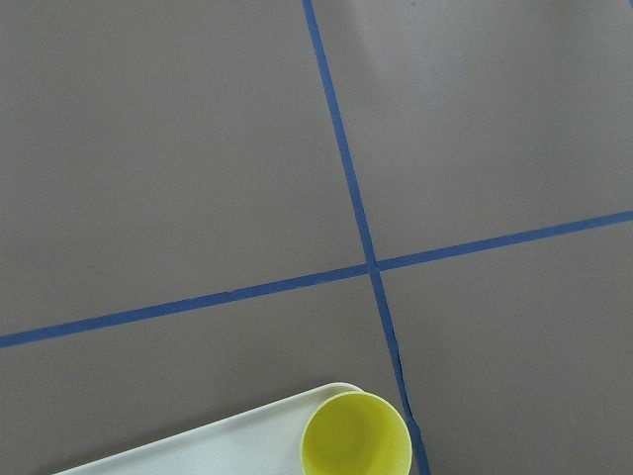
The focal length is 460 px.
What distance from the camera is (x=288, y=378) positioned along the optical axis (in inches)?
15.62

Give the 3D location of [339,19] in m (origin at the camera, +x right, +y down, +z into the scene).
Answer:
(0.025, -0.239, 0.498)

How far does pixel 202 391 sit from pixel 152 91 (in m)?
0.289

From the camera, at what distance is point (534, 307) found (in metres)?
0.437

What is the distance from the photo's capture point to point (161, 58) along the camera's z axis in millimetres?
463

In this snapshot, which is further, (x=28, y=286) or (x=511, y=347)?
(x=511, y=347)

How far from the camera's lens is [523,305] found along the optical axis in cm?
43.7

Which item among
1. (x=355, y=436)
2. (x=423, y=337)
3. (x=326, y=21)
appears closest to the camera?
(x=355, y=436)

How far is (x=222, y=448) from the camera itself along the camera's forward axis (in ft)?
1.233

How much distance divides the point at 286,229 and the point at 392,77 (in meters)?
0.202

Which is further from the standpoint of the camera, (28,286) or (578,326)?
(578,326)

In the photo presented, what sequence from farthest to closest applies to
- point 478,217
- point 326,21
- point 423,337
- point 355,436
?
point 326,21 > point 478,217 > point 423,337 > point 355,436

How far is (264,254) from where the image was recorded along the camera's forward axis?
1.387 ft

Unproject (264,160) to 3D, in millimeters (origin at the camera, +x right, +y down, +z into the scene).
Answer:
(-51, -77, 447)

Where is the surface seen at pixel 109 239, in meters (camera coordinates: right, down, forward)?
(-0.186, 0.000, 0.411)

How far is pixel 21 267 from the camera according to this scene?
397mm

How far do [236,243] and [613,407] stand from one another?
37.7cm

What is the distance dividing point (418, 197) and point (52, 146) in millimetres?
350

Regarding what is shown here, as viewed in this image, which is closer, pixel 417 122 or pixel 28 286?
pixel 28 286

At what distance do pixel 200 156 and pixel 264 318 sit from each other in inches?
6.53

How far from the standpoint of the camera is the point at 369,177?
1.489 feet

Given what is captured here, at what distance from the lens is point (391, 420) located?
0.336m

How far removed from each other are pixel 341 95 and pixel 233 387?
0.992 feet
